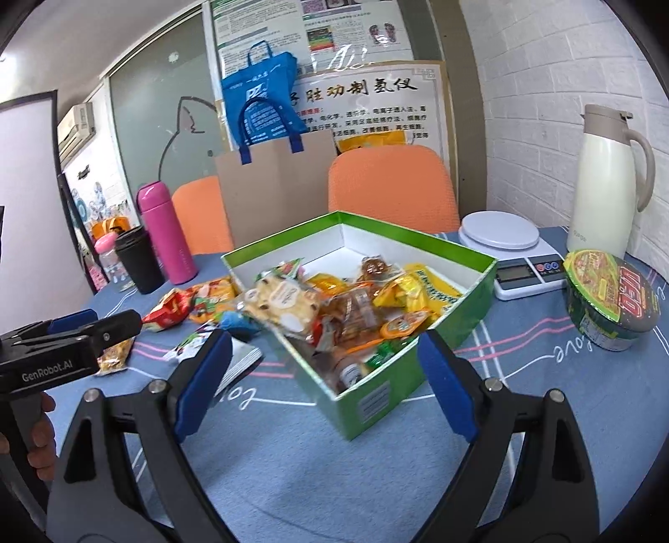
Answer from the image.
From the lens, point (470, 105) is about 739 mm away.
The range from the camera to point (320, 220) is 417 mm.
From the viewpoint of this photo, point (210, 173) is 1143 mm away.
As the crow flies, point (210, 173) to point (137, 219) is 726 mm.
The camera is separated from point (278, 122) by 815 mm.
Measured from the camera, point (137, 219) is 1369 mm away.
